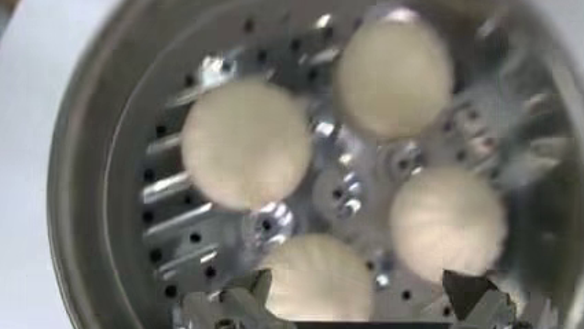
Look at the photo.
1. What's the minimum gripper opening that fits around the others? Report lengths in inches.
~2.9 inches
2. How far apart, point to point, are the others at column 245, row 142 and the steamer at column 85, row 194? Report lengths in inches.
~3.3 inches
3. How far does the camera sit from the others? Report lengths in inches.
~9.7 inches
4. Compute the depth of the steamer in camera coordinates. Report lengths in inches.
~9.0 inches
